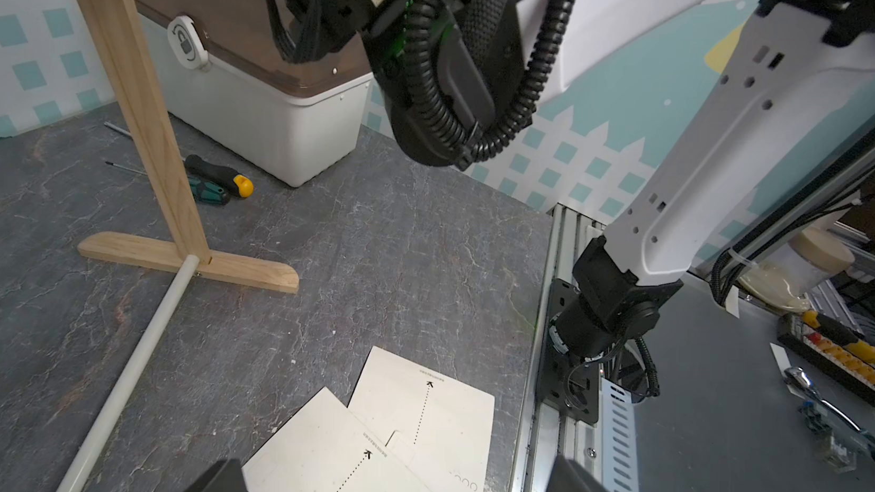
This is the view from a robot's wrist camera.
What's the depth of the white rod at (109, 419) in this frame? 0.270 meters.
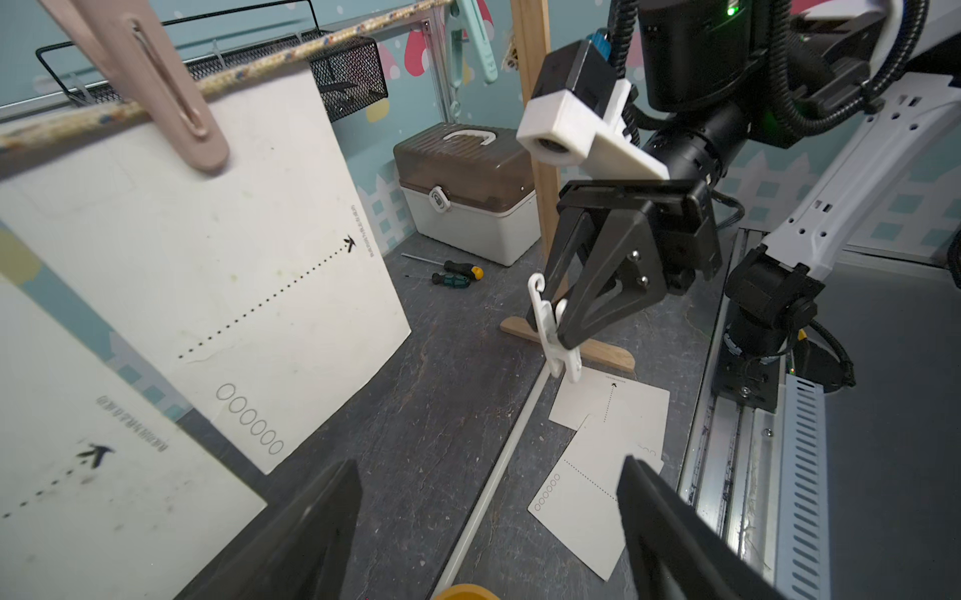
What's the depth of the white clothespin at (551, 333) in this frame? 0.192 meters.
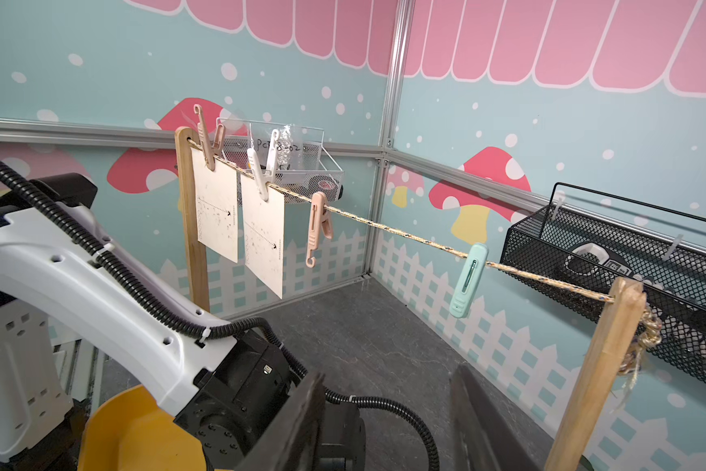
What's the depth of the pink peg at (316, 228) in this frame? 0.294 meters.
